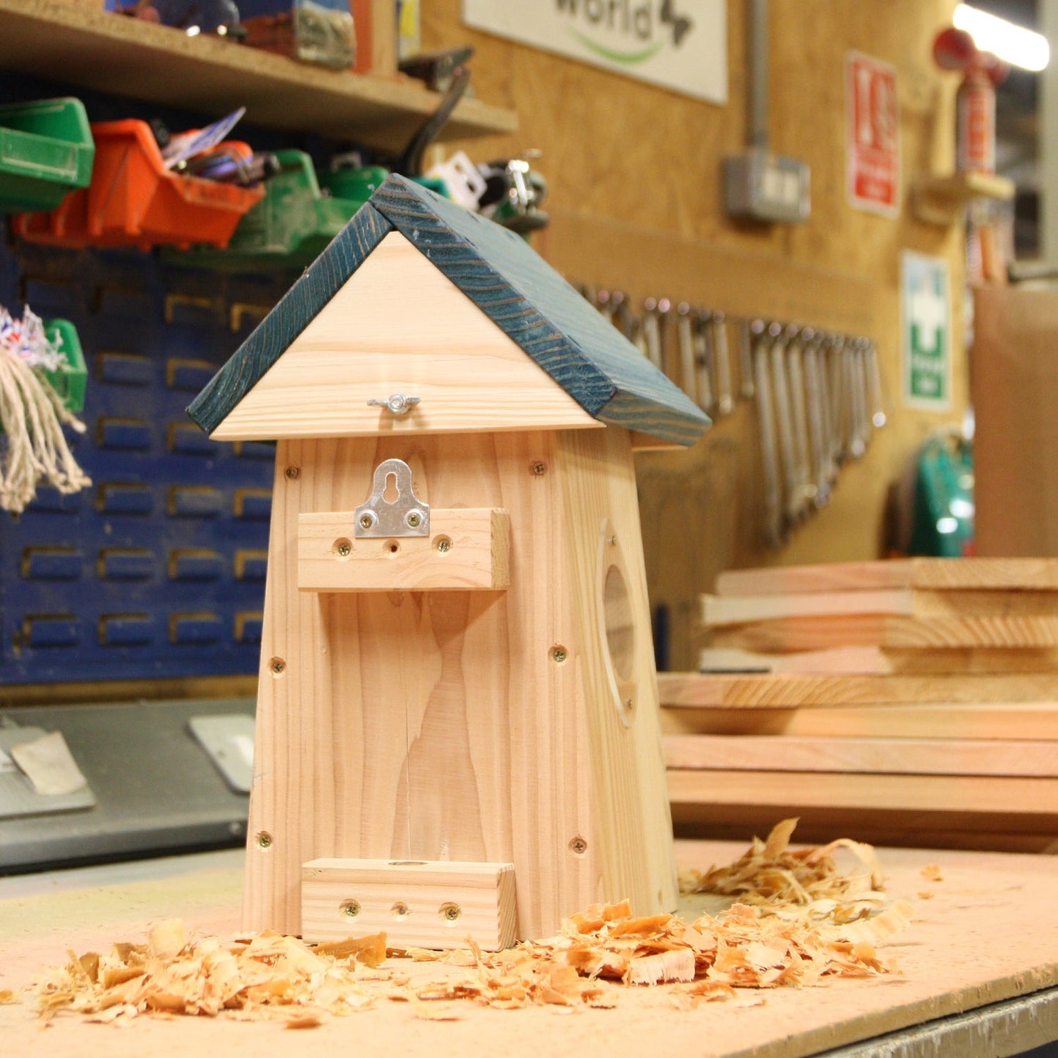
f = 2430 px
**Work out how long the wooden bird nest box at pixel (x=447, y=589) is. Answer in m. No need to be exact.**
about 0.4 m

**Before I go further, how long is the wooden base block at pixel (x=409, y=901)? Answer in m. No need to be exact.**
about 0.1 m

